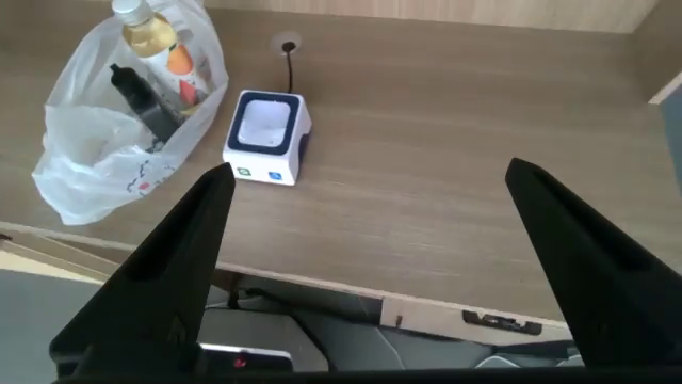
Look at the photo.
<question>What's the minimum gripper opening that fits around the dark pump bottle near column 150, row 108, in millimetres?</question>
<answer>36 millimeters.</answer>
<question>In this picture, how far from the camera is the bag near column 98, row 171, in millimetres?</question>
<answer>418 millimeters.</answer>
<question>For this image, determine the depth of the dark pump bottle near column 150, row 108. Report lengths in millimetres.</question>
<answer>452 millimeters.</answer>
